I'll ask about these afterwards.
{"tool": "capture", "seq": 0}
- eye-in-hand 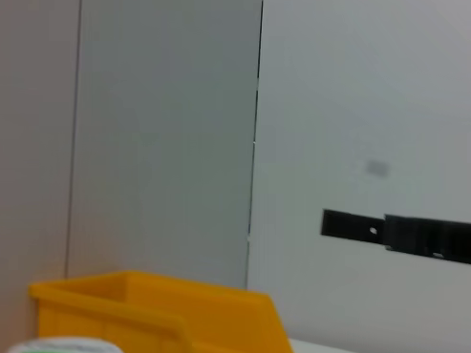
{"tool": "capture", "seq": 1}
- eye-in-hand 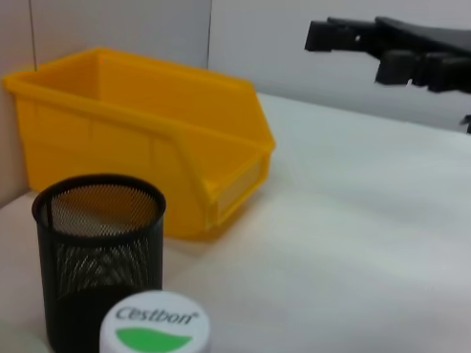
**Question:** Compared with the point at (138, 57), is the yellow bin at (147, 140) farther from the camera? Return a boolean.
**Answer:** False

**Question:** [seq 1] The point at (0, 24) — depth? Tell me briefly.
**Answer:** About 50.1 centimeters from the camera.

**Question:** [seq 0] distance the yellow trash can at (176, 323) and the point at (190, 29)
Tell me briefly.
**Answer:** roughly 43.8 centimeters

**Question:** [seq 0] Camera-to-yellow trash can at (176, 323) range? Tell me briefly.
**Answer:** About 45.0 centimeters from the camera.

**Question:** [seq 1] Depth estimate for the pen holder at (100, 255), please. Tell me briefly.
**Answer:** 33.6 centimeters from the camera.

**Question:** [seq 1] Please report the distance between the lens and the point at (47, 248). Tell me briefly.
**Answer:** The point at (47, 248) sits about 34.4 centimeters away.

